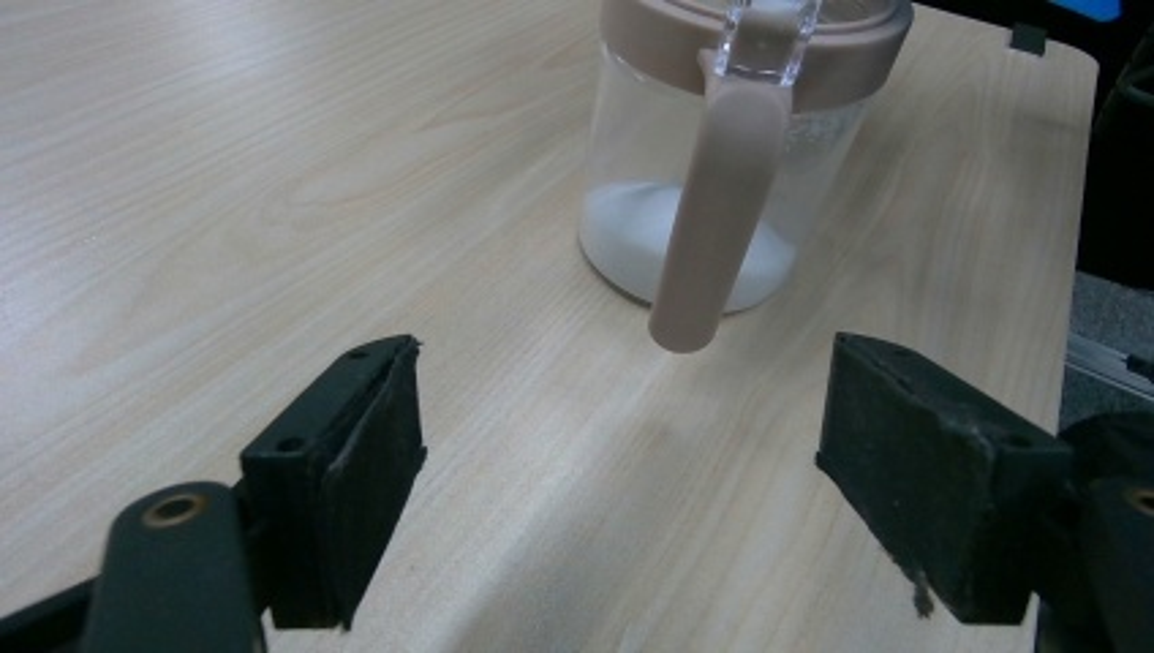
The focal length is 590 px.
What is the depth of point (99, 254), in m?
0.196
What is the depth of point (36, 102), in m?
0.250
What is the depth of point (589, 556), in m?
0.144
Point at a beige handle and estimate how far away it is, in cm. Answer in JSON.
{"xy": [747, 104], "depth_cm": 11.8}
